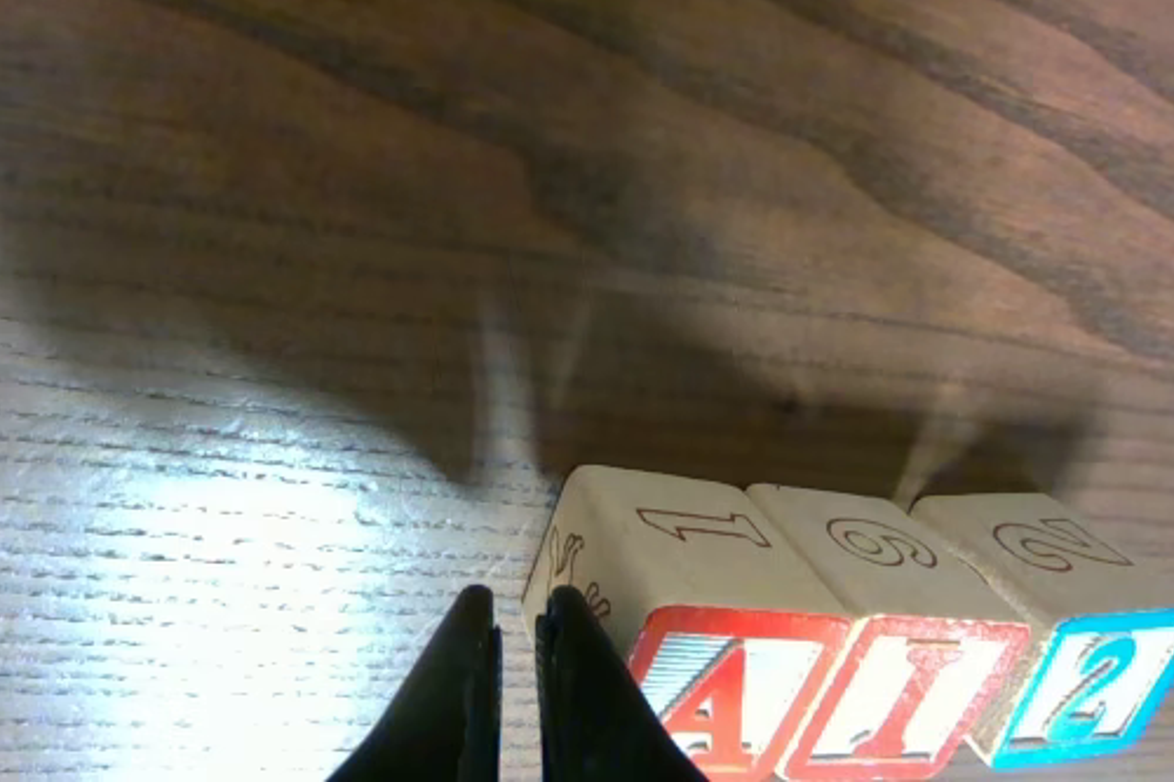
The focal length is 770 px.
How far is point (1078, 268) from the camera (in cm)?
11.8
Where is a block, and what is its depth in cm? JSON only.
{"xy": [1114, 618], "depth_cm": 10.6}
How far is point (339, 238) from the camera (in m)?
0.09
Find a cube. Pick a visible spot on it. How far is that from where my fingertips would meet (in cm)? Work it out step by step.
Where the fingertips would meet: at (504, 630), depth: about 9.5 cm
Cube: at (724, 618), depth: about 8.8 cm
Ahead = object depth - fingertip depth = 8.8 - 9.5 = -0.7 cm
Right of the fingertips: about 2.6 cm
Down from the fingertips: about -0.4 cm
Total distance = sqrt(ahead^2 + right^2 + down^2) = sqrt((-0.7)^2 + 2.6^2 + (-0.4)^2) = 2.7 cm
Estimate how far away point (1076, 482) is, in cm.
13.9
